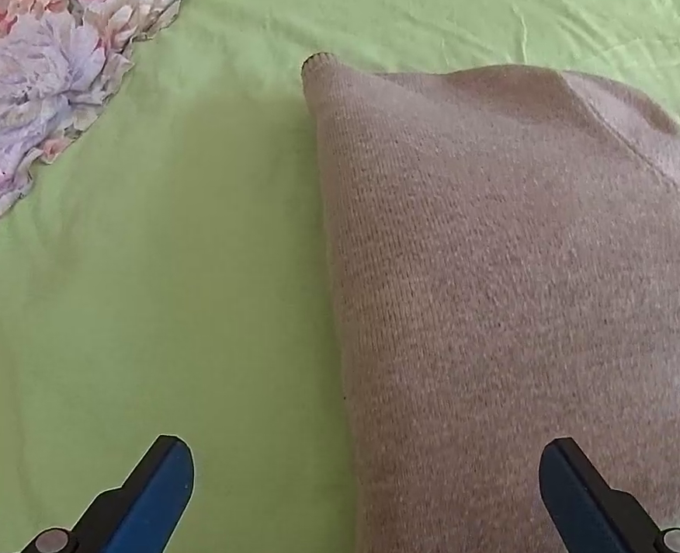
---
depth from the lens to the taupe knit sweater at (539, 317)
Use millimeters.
169
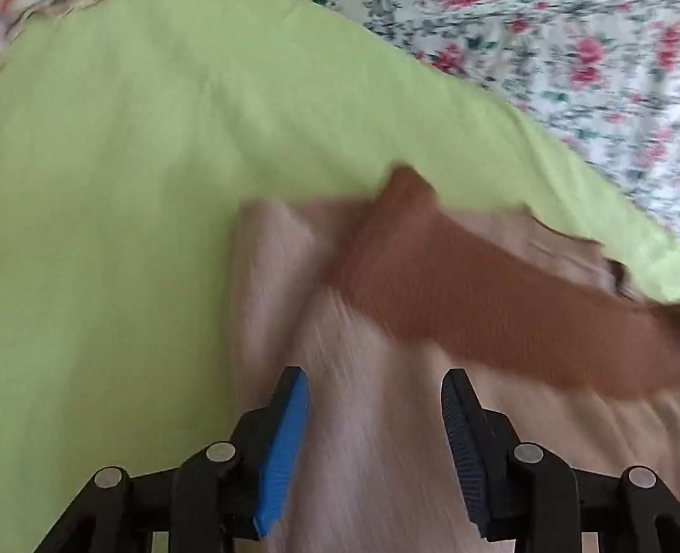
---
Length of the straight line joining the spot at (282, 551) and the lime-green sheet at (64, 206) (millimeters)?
172
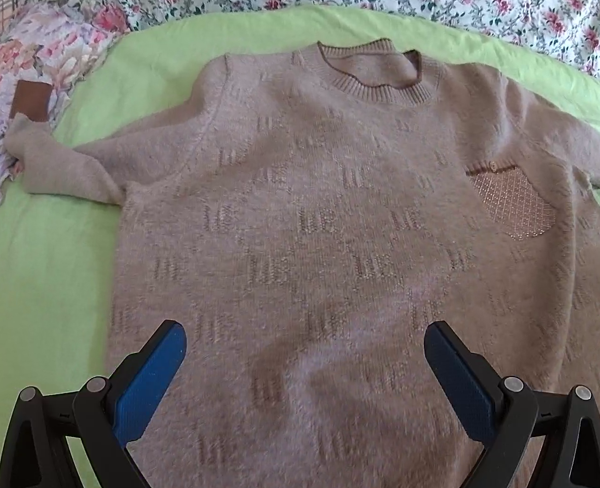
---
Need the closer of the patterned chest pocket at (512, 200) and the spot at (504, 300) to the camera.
spot at (504, 300)
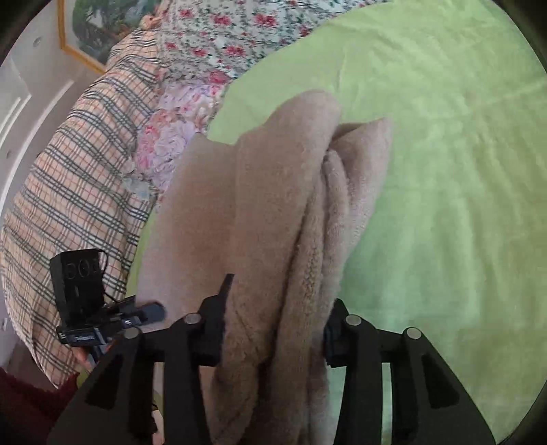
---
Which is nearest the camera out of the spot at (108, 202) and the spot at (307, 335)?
spot at (307, 335)
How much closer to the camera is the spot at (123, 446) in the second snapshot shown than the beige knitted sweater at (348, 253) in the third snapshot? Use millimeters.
70
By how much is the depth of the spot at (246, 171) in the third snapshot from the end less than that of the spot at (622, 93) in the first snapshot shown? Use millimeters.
66
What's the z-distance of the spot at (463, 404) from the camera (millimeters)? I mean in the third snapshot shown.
69
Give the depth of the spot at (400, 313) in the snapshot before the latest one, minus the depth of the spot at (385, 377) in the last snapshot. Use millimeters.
92
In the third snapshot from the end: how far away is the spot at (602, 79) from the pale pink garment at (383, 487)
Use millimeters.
380
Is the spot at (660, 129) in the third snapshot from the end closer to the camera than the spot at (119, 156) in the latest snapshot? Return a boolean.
true
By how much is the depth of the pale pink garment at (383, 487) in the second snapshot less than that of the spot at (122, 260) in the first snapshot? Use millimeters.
159
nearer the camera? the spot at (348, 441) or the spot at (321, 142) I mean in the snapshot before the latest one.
spot at (348, 441)
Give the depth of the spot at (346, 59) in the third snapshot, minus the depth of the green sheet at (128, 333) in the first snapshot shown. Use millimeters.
49
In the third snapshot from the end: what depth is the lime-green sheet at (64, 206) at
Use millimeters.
153
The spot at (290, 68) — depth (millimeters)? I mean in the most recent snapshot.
297
